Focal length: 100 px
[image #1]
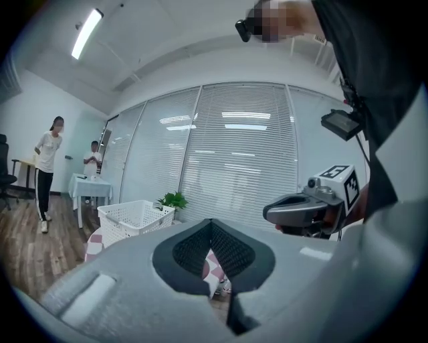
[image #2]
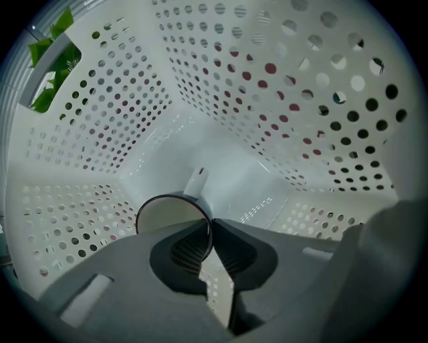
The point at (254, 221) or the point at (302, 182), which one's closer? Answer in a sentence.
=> Measured from the camera, the closer of the point at (302, 182) and the point at (254, 221) is the point at (302, 182).
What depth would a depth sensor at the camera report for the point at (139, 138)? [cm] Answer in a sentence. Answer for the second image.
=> The point at (139, 138) appears at a camera distance of 18.2 centimeters.
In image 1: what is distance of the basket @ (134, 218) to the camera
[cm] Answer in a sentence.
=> The z-distance from the camera to the basket @ (134, 218) is 49.5 centimeters.
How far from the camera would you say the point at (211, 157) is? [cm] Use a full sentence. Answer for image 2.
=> The distance from the camera to the point at (211, 157) comes out to 19.2 centimeters.
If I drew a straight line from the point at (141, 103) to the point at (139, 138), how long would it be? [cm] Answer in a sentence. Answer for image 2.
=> The vector from the point at (141, 103) to the point at (139, 138) has a length of 7.6 centimeters.
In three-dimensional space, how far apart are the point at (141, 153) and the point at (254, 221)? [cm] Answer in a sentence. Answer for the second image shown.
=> In the real scene, the point at (141, 153) and the point at (254, 221) are separated by 27.2 centimeters, point to point.
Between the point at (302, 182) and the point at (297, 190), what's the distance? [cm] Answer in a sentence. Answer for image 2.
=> A straight line from the point at (302, 182) to the point at (297, 190) would be 3.0 centimeters long.
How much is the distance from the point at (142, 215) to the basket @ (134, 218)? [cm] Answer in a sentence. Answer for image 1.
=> The Euclidean distance from the point at (142, 215) to the basket @ (134, 218) measures 7.3 centimeters.
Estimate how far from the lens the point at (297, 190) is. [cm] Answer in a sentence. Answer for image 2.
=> The estimated depth of the point at (297, 190) from the camera is 15.4 centimeters.
